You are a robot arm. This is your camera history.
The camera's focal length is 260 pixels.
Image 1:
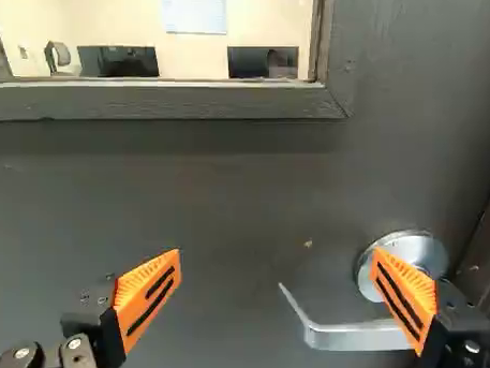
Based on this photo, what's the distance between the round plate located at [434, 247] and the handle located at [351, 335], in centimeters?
~11.4 cm

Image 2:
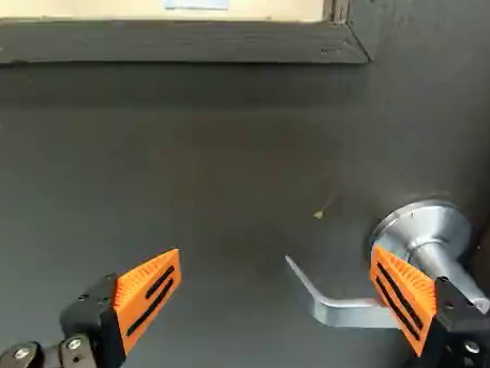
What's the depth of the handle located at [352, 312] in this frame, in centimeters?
~16.0 cm

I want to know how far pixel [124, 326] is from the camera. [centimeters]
~12.6 cm

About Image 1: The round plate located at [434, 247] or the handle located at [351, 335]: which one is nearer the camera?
The handle

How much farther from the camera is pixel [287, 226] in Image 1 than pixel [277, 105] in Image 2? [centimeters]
4.8 cm

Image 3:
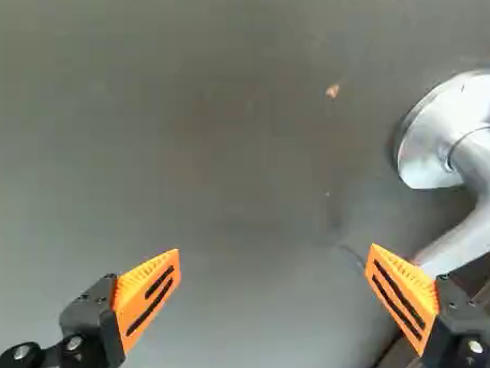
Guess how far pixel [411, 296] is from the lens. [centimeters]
~12.1 cm

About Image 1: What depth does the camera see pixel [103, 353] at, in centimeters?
~11.3 cm

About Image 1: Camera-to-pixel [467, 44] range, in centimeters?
~15.4 cm

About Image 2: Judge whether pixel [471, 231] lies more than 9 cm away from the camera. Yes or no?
Yes

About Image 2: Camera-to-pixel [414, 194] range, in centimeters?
~19.3 cm

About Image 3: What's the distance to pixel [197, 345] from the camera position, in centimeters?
~33.9 cm

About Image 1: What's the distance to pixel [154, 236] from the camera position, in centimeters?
~22.3 cm

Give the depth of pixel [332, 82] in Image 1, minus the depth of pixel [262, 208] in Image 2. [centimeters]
-4.1 cm

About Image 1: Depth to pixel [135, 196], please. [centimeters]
~20.8 cm

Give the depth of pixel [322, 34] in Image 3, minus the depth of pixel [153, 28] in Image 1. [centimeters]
-4.0 cm

